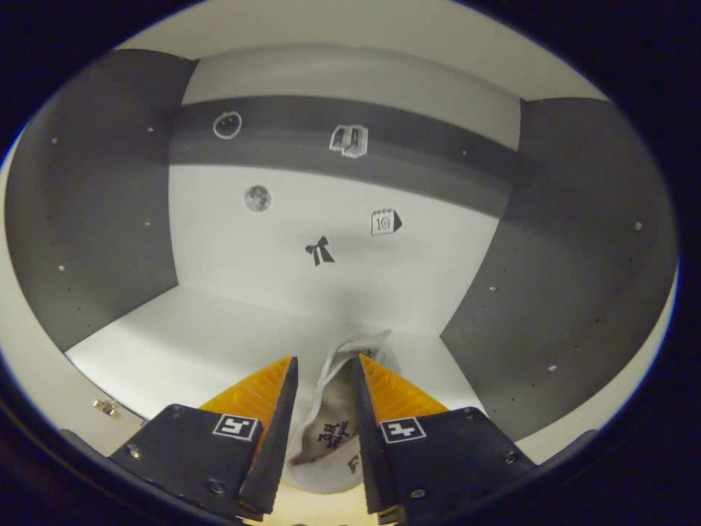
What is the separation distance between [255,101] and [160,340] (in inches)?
15.19

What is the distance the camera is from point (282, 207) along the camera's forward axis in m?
0.299

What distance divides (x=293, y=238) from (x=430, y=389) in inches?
11.89

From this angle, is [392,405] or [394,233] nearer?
[392,405]

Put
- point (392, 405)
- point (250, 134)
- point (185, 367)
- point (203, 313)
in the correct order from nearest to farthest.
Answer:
point (392, 405)
point (185, 367)
point (250, 134)
point (203, 313)

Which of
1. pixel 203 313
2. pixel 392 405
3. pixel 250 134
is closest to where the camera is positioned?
pixel 392 405

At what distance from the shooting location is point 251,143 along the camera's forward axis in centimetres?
25.6

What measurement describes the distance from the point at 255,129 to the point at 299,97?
0.077 meters

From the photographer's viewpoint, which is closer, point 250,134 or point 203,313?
point 250,134

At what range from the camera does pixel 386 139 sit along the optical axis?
0.258 meters

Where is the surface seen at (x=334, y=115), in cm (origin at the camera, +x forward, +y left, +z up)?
(24.3, 1.5, 21.3)

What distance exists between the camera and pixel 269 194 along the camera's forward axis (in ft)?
0.953

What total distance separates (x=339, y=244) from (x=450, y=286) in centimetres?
19.3

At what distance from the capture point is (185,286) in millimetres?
358

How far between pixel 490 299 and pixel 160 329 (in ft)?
1.500

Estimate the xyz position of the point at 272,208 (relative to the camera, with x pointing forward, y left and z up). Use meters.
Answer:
(0.299, 0.106, 0.085)

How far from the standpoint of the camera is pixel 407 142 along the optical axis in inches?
10.16

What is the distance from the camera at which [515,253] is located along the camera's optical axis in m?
0.244

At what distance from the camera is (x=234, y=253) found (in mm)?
331

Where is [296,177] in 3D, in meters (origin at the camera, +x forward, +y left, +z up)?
(0.281, 0.067, 0.128)

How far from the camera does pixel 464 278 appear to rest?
34.2 centimetres

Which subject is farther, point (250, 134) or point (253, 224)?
point (253, 224)

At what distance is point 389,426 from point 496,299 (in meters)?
0.268
